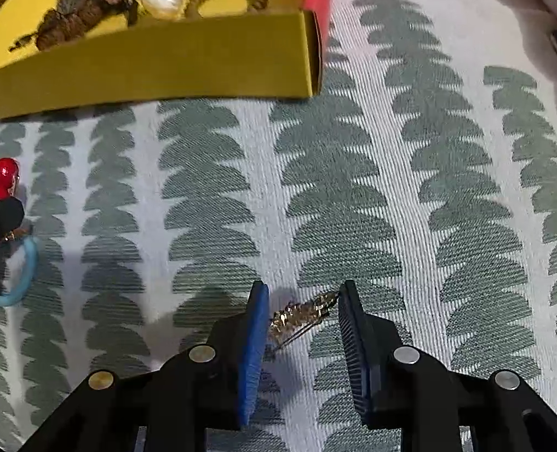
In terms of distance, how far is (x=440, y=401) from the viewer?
2.37 inches

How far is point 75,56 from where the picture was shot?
142mm

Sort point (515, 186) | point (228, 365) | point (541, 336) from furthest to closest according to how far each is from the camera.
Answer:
point (515, 186)
point (541, 336)
point (228, 365)

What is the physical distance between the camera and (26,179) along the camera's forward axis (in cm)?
20.5

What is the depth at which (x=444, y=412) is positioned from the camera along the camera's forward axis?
57mm

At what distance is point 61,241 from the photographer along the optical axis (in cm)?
18.5

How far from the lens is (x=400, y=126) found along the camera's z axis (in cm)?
16.1

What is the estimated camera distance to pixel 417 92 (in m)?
0.16

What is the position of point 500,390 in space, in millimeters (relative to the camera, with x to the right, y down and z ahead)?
(50, 39, 58)

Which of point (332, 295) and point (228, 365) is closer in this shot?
point (228, 365)

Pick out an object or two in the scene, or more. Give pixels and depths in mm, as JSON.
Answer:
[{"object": "small gold clip", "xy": [300, 318], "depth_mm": 148}]

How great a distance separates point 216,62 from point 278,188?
0.07 m

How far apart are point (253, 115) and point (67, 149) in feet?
0.47

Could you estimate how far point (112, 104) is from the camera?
0.20 m

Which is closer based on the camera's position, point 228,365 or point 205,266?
point 228,365

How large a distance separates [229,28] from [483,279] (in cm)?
15.9

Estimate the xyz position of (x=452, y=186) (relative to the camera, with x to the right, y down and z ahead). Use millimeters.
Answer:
(86, -19, 151)

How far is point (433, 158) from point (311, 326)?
0.10 m
